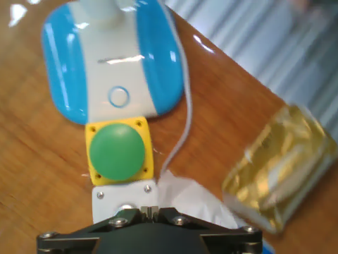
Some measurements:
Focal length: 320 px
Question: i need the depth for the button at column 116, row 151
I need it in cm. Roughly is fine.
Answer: Roughly 34 cm from the viewpoint.

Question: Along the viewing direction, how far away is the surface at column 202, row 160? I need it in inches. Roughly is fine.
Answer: That's 17 in.

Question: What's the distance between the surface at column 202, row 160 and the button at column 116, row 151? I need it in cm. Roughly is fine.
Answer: 14 cm

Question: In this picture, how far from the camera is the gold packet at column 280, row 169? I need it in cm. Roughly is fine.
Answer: 39 cm, roughly.

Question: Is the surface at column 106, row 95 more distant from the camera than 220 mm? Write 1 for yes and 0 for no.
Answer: 1

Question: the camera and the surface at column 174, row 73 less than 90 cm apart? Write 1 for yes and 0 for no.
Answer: 1

